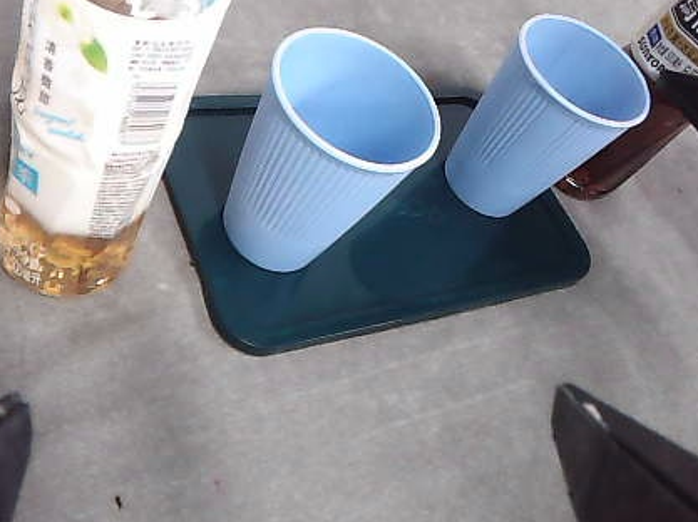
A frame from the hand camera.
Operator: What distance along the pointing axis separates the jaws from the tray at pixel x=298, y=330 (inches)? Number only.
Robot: 9.5
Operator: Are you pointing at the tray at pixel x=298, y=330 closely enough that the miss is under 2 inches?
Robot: no
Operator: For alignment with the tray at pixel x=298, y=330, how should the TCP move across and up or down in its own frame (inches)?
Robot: right 0.1, down 4.5
